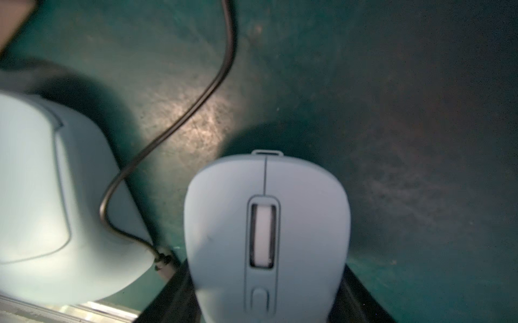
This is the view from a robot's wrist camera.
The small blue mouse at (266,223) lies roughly 44 mm from the fingertips.
